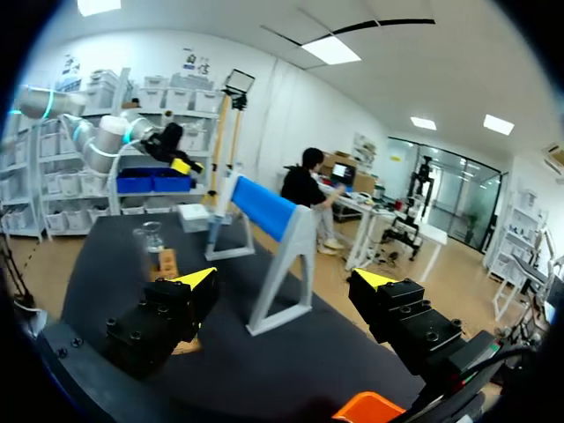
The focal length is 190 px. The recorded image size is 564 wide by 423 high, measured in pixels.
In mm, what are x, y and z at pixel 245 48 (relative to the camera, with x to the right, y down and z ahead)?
(-585, -2297, 1935)

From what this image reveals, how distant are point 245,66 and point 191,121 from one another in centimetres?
123.4

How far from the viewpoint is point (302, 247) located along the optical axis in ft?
0.98

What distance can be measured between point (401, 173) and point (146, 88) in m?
6.14

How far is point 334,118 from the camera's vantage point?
343.4cm

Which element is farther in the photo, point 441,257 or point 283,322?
point 441,257

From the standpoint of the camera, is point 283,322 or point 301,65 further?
point 301,65

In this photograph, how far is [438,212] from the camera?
3.88 m

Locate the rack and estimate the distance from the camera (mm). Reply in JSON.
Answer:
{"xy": [166, 262], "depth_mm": 343}

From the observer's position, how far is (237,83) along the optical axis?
1.49 meters

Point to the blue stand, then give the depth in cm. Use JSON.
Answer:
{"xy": [265, 206], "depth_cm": 34.8}

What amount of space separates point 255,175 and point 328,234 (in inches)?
55.69

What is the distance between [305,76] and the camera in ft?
8.85

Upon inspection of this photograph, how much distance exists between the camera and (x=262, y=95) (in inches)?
95.18

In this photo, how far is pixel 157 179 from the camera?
149.1 centimetres

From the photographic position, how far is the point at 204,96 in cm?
153.7

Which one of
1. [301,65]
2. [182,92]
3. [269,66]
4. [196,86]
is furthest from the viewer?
[301,65]

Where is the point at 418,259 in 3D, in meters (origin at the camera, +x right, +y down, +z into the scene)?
(2.101, 0.853, 2.312)

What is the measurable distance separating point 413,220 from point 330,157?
2194 mm
